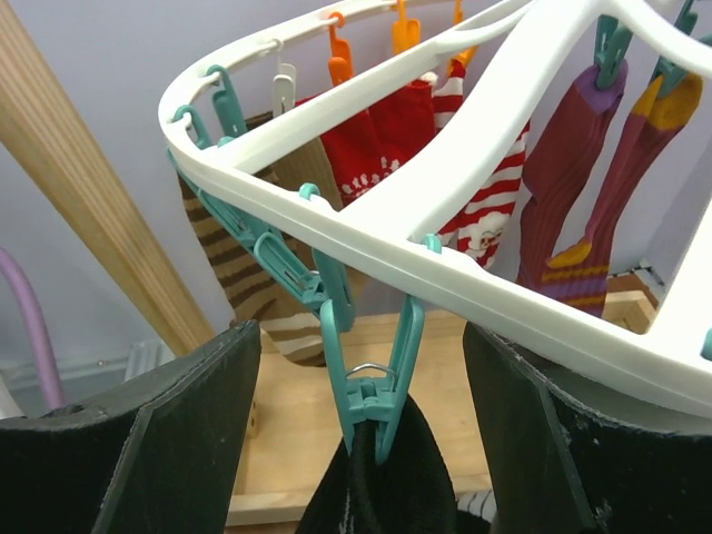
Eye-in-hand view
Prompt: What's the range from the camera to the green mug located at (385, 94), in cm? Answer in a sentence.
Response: I can't find the green mug in this picture.

Prompt: Give a pixel on any pole, and its distance along the optical axis in cm.
Response: (89, 200), 25.5 cm

Prompt: Need to know the nearer one: the surface at (398, 453) or the surface at (116, 256). Answer in a sentence.
Response: The surface at (398, 453) is the nearer one.

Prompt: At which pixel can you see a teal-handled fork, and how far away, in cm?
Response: I don't see any teal-handled fork in this image.

